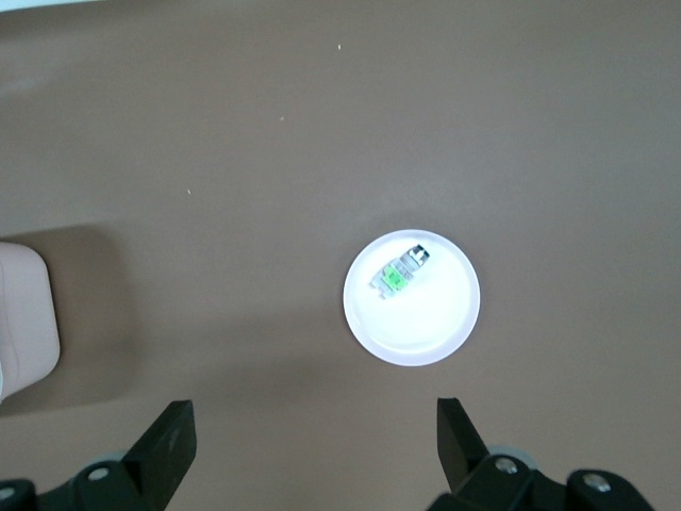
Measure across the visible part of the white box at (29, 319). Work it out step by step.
True size ≈ 18.1 cm
Endpoints: (29, 249), (29, 384)
Apparent size = 384 − 249 = 135 px
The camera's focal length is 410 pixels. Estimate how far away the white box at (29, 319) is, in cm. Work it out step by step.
Distance from the camera = focal length × true size / apparent size = 410 × 18.1 / 135 = 55.0 cm
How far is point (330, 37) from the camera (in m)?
0.573
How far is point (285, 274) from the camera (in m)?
0.581
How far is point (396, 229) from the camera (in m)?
0.576
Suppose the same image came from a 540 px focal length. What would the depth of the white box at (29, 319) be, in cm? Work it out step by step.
Distance from the camera = focal length × true size / apparent size = 540 × 18.1 / 135 = 72.4 cm
